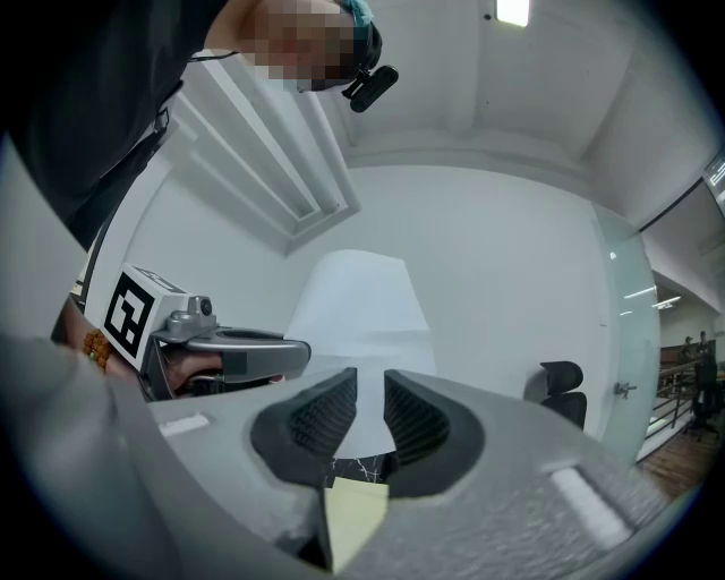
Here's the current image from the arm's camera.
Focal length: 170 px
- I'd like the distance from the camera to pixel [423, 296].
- about 88.8 centimeters
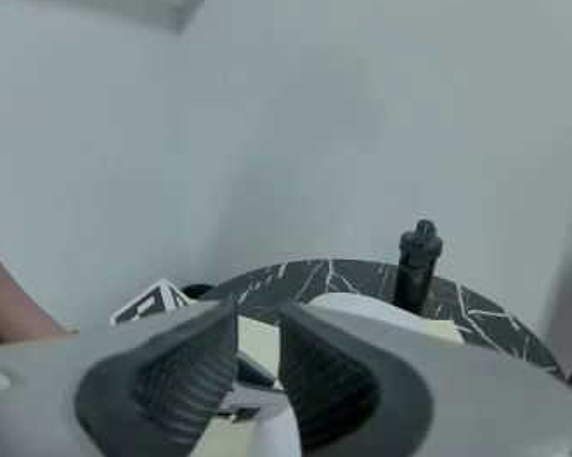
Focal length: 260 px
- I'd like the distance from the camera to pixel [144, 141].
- about 98.7 centimeters
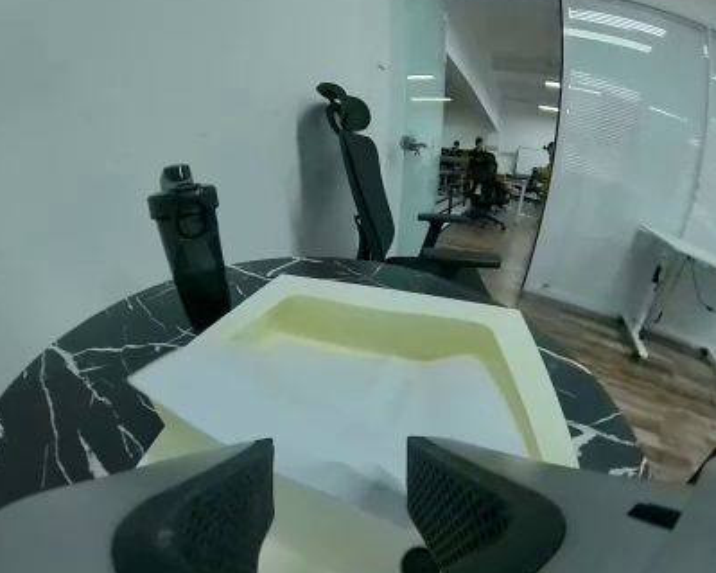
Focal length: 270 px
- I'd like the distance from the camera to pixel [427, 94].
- about 170.5 centimeters
